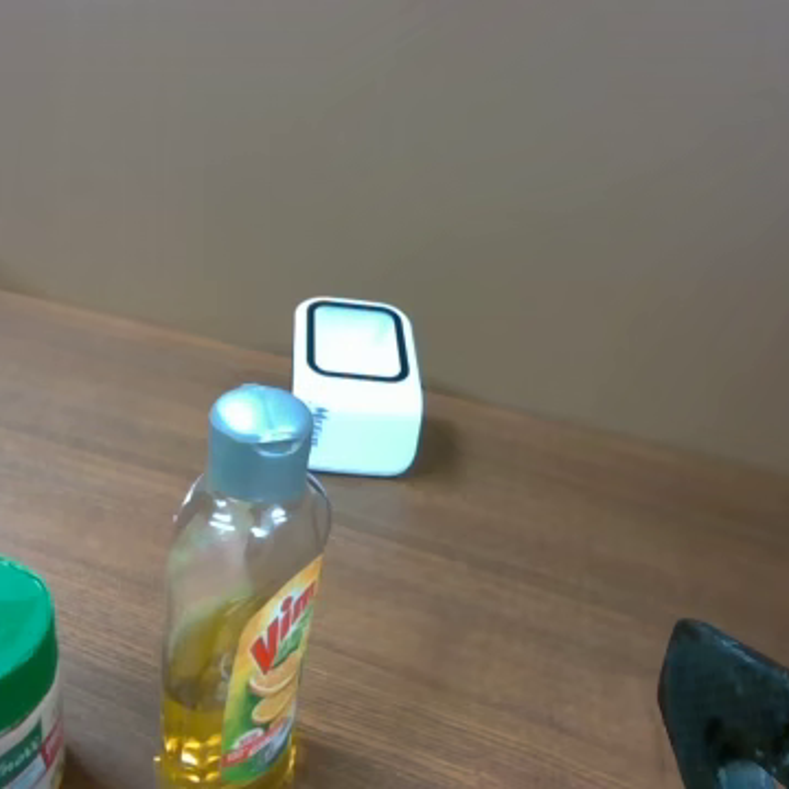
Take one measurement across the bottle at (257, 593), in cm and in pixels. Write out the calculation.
Physical size ~ 4.7 cm
Endpoints: (167, 579), (315, 602)
Size in the image = sqrt((315 - 167)**2 + (602 - 579)**2) = 150 px
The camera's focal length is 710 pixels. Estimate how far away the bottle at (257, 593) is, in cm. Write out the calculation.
Depth = focal length * physical size / size in the image = 710 * 4.7 / 150 = 22.2 cm
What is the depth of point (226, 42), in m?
0.568
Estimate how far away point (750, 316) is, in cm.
53.5
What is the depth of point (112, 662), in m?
0.321
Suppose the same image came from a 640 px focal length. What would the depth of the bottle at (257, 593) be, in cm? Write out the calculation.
Depth = focal length * physical size / size in the image = 640 * 4.7 / 150 = 20.1 cm
